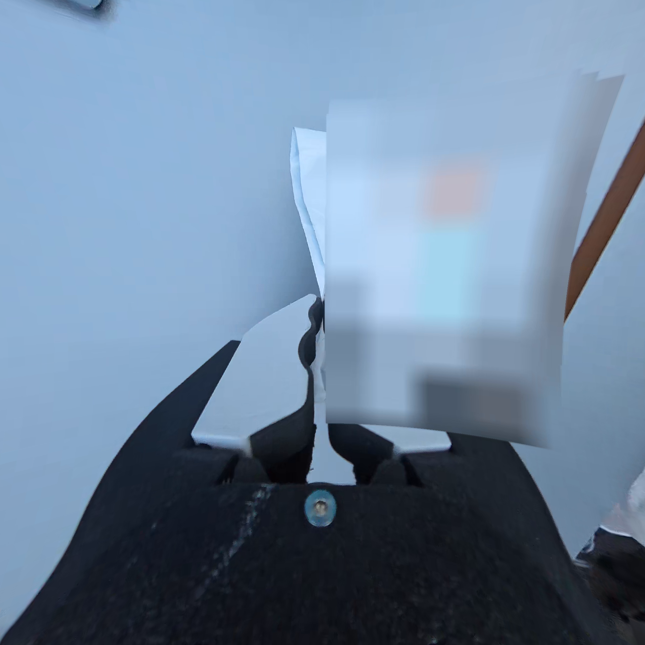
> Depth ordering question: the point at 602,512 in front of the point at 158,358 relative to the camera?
No
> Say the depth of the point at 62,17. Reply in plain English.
The point at 62,17 sits about 14.6cm away.
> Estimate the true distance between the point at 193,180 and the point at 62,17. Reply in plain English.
Straight line: 9.7cm.
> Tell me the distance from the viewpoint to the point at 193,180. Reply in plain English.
About 17.2cm.
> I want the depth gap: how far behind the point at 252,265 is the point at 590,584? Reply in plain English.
Around 116.9cm, I think.
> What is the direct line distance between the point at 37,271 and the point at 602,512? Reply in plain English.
Looks like 54.6cm.
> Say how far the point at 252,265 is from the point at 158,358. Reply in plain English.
Estimated: 10.3cm.
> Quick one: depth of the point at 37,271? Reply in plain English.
It's 18.4cm away.
